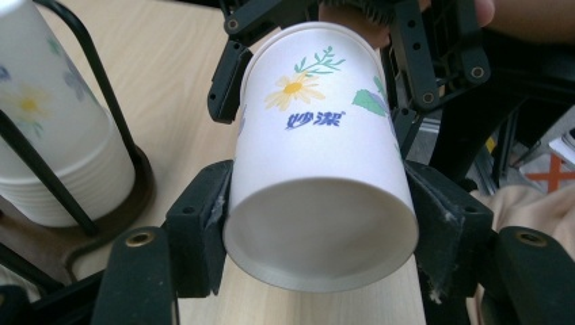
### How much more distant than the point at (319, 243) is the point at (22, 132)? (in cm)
around 5.6 cm

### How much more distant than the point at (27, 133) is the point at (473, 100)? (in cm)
around 26.4 cm

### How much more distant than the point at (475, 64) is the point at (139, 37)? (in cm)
around 25.1 cm

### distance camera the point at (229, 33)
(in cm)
around 14.1 cm

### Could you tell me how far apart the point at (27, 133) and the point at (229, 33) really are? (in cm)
around 10.8 cm

